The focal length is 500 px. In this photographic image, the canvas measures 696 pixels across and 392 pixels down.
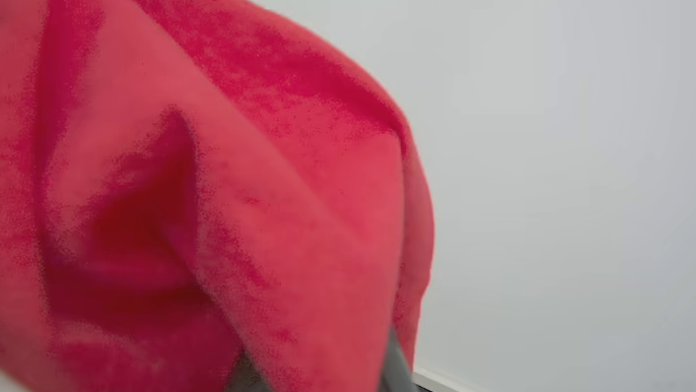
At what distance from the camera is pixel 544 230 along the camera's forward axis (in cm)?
63.7

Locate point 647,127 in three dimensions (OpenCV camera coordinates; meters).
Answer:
(0.325, -0.074, 0.547)

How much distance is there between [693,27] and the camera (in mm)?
504

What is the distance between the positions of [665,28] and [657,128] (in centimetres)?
10.2

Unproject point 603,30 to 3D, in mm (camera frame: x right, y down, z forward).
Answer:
(274, -178, 547)

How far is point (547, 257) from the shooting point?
645 millimetres

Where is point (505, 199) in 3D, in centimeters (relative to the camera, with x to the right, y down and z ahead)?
(20.4, 0.5, 65.3)

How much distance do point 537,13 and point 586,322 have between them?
0.39m

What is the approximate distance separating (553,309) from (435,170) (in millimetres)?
243

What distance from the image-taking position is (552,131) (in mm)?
600

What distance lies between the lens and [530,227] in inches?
25.42

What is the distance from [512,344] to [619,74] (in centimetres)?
38.2

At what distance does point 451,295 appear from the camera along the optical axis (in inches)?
28.95

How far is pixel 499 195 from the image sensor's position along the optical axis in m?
0.66

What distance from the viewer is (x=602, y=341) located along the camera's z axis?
637mm

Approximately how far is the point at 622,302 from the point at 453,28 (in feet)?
1.30

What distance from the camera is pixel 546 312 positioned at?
2.181ft
